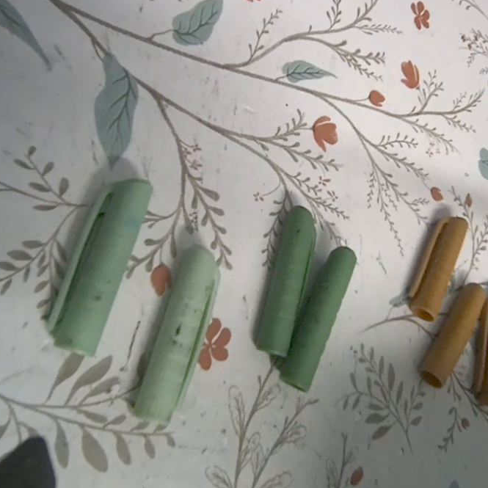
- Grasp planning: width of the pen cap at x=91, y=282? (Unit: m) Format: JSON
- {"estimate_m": 0.019}
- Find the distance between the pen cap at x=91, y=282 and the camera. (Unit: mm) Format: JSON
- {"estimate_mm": 161}
